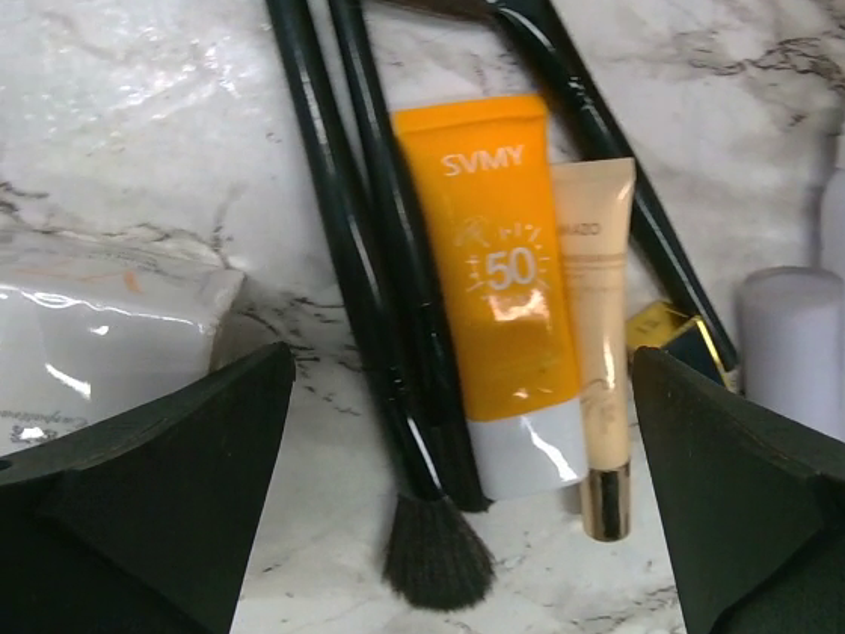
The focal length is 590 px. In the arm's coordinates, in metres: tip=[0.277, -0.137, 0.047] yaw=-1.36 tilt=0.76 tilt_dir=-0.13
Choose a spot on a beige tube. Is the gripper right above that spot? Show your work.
Beige tube: at (598, 353)
Spot straight below the gripper: (441, 339)
Error right in the picture ≈ 0.049 m
Error up in the picture ≈ -0.007 m
Picture right, in the arm's axes = (cos(yaw), sin(yaw)) = (cos(-1.36), sin(-1.36)) = (0.209, -0.978)
Picture up, in the arm's axes = (-sin(yaw), cos(yaw)) = (0.978, 0.209)
Move = error right × picture right + error up × picture up = 0.049 × (0.209, -0.978) + (-0.007) × (0.978, 0.209) = (0.003, -0.049) m
Goal = tip + move = (0.277, -0.137) + (0.003, -0.049) = (0.280, -0.186) m
Distance to move = √(0.003² + (-0.049)²) = 0.049 m
Lined up (within 0.02 m)? 0.049 ≥ 0.02, so no
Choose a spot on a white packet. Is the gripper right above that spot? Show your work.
White packet: at (91, 353)
Spot straight below the gripper: (441, 339)
Error right in the picture ≈ -0.077 m
Error up in the picture ≈ 0.011 m, ignoring height (the point only appears below the landing spot because of the viewpoint)
Picture right, in the arm's axes = (cos(yaw), sin(yaw)) = (cos(-1.36), sin(-1.36)) = (0.209, -0.978)
Picture up, in the arm's axes = (-sin(yaw), cos(yaw)) = (0.978, 0.209)
Move = error right × picture right + error up × picture up = -0.077 × (0.209, -0.978) + 0.011 × (0.978, 0.209) = (-0.005, 0.078) m
Goal = tip + move = (0.277, -0.137) + (-0.005, 0.078) = (0.272, -0.059) m
Distance to move = √((-0.005)² + 0.078²) = 0.078 m
Lined up (within 0.02 m)? 0.078 ≥ 0.02, so no
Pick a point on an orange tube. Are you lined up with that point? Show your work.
Orange tube: at (486, 293)
Spot straight below the gripper: (441, 339)
Error right in the picture ≈ 0.012 m
Error up in the picture ≈ 0.014 m
Picture right, in the arm's axes = (cos(yaw), sin(yaw)) = (cos(-1.36), sin(-1.36)) = (0.209, -0.978)
Picture up, in the arm's axes = (-sin(yaw), cos(yaw)) = (0.978, 0.209)
Move = error right × picture right + error up × picture up = 0.012 × (0.209, -0.978) + 0.014 × (0.978, 0.209) = (0.016, -0.009) m
Goal = tip + move = (0.277, -0.137) + (0.016, -0.009) = (0.293, -0.146) m
Distance to move = √(0.016² + (-0.009)²) = 0.018 m
Lined up (within 0.02 m)? 0.018 < 0.02, so yes
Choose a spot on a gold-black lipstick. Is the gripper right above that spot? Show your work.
Gold-black lipstick: at (682, 338)
Spot straight below the gripper: (441, 339)
Error right in the picture ≈ 0.075 m
Error up in the picture ≈ -0.004 m
Picture right, in the arm's axes = (cos(yaw), sin(yaw)) = (cos(-1.36), sin(-1.36)) = (0.209, -0.978)
Picture up, in the arm's axes = (-sin(yaw), cos(yaw)) = (0.978, 0.209)
Move = error right × picture right + error up × picture up = 0.075 × (0.209, -0.978) + (-0.004) × (0.978, 0.209) = (0.012, -0.074) m
Goal = tip + move = (0.277, -0.137) + (0.012, -0.074) = (0.289, -0.211) m
Distance to move = √(0.012² + (-0.074)²) = 0.075 m
Lined up (within 0.02 m)? 0.075 ≥ 0.02, so no
